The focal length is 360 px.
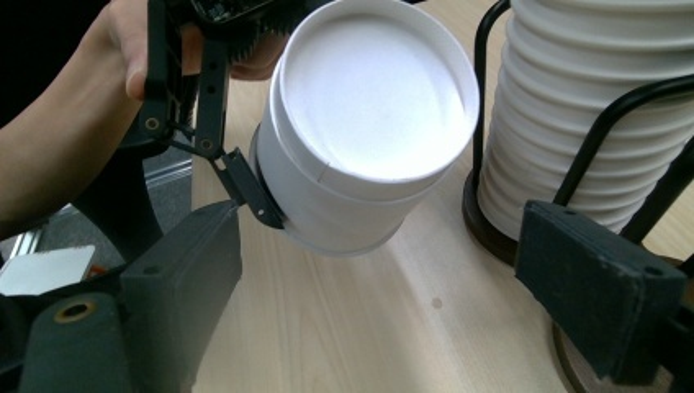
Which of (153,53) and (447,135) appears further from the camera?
(153,53)

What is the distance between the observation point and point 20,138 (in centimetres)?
22.5

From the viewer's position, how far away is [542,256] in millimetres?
85

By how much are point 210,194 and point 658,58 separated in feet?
0.94

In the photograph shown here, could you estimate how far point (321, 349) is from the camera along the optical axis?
0.20 m

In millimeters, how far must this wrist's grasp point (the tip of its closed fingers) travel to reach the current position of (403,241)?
138

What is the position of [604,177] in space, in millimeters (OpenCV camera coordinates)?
(117, -9, 159)

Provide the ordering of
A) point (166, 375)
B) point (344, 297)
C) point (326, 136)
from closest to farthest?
point (166, 375) → point (326, 136) → point (344, 297)

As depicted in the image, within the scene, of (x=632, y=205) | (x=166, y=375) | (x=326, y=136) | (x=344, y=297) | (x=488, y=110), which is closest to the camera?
(x=166, y=375)

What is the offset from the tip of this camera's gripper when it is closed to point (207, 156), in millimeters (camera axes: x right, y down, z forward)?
(-65, -25, 32)

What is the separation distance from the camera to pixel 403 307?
0.21m

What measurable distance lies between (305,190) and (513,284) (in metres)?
0.16

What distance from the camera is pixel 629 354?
64 mm

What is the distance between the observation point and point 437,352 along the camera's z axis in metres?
0.20

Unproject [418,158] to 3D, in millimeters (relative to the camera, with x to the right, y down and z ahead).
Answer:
(21, -11, 101)

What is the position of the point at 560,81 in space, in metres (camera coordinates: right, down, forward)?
(0.086, -0.046, 0.141)

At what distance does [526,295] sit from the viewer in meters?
0.21

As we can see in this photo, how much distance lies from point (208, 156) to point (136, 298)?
91 mm

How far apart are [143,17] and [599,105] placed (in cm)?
19.6

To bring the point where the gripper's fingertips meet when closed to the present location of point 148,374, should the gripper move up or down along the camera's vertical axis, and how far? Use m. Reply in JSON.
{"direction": "down", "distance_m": 0.023}

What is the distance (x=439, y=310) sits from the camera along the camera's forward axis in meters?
0.21

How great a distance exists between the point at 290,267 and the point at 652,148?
0.20 meters

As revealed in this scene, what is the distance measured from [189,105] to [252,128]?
193 millimetres

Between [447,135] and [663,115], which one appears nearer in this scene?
[447,135]

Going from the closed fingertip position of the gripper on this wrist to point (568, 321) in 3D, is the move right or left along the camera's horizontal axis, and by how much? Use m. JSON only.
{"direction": "right", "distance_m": 0.040}

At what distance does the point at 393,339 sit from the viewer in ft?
0.67

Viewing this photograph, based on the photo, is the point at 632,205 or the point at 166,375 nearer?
the point at 166,375
